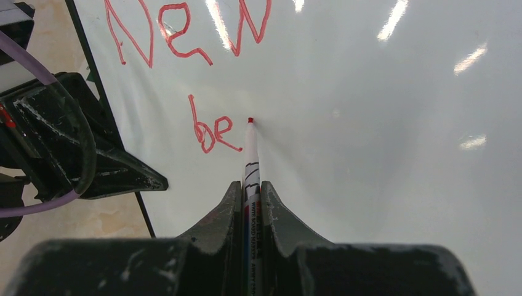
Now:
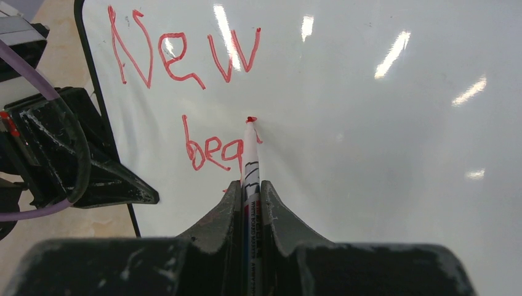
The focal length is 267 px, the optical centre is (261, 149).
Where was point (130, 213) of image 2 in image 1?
[139, 201]
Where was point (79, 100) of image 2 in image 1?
[75, 86]
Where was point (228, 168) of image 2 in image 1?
[240, 149]
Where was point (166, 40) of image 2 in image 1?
[167, 12]
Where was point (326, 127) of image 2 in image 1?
[345, 99]
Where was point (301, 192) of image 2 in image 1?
[317, 169]
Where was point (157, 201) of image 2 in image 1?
[167, 187]
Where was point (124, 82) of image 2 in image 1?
[123, 63]
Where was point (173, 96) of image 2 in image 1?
[178, 75]
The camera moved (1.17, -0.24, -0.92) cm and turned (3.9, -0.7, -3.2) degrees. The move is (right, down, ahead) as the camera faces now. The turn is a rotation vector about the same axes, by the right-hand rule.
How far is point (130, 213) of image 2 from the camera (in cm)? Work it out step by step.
Match in image 1: (139, 201)
Lens distortion: small
Without the rotation = (139, 201) rotated by (-3.9, 0.7, 3.2) degrees = (138, 213)
Disparity in x = 138 - 130 = 8 px, too small to triangulate
Estimated depth ≈ 26.9 cm
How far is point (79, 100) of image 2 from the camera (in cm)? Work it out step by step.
Match in image 1: (75, 86)
Lens distortion: small
Without the rotation = (75, 86) rotated by (-3.9, 0.7, 3.2) degrees = (86, 95)
Disparity in x = 86 - 79 = 7 px, too small to triangulate
Estimated depth ≈ 23.2 cm
